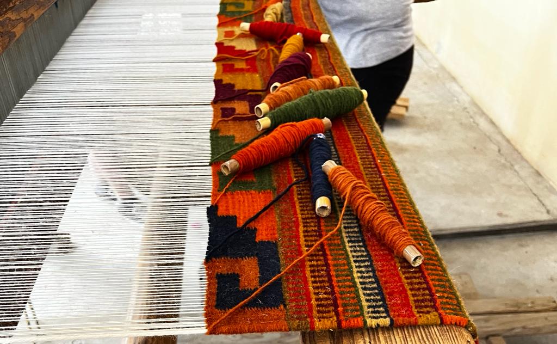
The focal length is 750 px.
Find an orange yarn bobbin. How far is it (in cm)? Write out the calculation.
Pixel: (274, 146)
Edge pixels: (222, 170), (328, 119)
Span in the image = √((328 - 222)² + (170 - 119)²) = 118 px
Real span ≈ 17.5 cm
Depth = focal length × real span / span in the image = 750 × 17.5 / 118 = 111.2 cm
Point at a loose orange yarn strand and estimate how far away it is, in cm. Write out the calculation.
Pixel: (285, 270)
Edge pixels: (207, 332), (351, 190)
Span in the image = √((351 - 207)² + (332 - 190)²) = 202 px
Real span ≈ 24.7 cm
Depth = focal length × real span / span in the image = 750 × 24.7 / 202 = 91.7 cm
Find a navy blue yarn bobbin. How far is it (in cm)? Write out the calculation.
Pixel: (319, 173)
Edge pixels: (318, 134), (322, 216)
Span in the image = √((322 - 318)² + (216 - 134)²) = 82 px
Real span ≈ 11.8 cm
Depth = focal length × real span / span in the image = 750 × 11.8 / 82 = 107.9 cm
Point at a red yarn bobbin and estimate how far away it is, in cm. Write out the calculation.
Pixel: (283, 32)
Edge pixels: (240, 26), (328, 38)
Span in the image = √((328 - 240)² + (38 - 26)²) = 89 px
Real span ≈ 17.5 cm
Depth = focal length × real span / span in the image = 750 × 17.5 / 89 = 147.5 cm
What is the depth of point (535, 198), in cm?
198.1
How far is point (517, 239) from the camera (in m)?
1.838
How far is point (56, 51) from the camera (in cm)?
140.6
